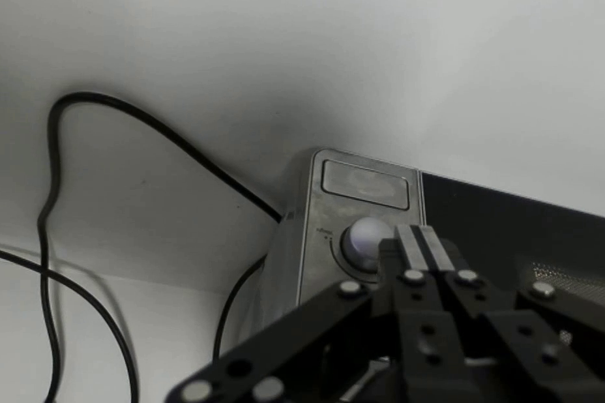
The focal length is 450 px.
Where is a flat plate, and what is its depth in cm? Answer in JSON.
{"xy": [366, 184], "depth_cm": 29.1}
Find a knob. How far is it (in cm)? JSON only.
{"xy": [365, 244], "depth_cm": 25.1}
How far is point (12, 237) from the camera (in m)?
0.449
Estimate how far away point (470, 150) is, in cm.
31.3
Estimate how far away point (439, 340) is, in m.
0.092
